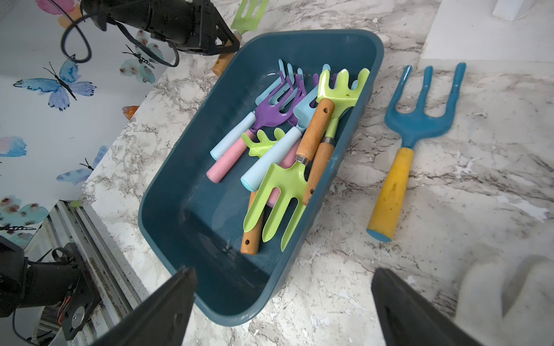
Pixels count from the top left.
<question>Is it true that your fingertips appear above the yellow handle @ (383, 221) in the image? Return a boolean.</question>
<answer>False.</answer>
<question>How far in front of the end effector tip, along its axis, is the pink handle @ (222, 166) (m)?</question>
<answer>The along-axis distance from the fingertips to the pink handle @ (222, 166) works out to 0.216 metres.</answer>
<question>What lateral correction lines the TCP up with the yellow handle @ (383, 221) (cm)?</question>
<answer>The left/right displacement of the yellow handle @ (383, 221) relative to the tool tip is 10.5 centimetres right.</answer>
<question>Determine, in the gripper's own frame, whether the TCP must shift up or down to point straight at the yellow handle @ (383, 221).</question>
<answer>In the gripper's frame, the vertical direction toward the yellow handle @ (383, 221) is down.</answer>
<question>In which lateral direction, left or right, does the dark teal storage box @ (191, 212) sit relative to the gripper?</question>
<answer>Measured against the claw, the dark teal storage box @ (191, 212) lies left.</answer>
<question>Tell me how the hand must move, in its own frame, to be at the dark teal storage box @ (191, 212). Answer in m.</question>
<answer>In the gripper's frame, the offset from the fingertips to the dark teal storage box @ (191, 212) is 0.151 metres left, 0.117 metres down and 0.204 metres forward.</answer>
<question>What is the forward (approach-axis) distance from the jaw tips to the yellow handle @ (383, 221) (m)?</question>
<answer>Only counting the approach direction, the yellow handle @ (383, 221) is forward of the fingertip plane by 0.093 metres.</answer>
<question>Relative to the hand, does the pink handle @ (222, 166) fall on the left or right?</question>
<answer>In this image, the pink handle @ (222, 166) sits on the gripper's left.</answer>
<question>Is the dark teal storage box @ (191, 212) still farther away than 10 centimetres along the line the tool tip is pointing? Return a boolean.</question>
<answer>True</answer>
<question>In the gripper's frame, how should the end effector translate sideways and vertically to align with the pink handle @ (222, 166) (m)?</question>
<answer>To center the pink handle @ (222, 166) on the tool axis, the gripper moves 0.091 metres left and 0.043 metres down.</answer>
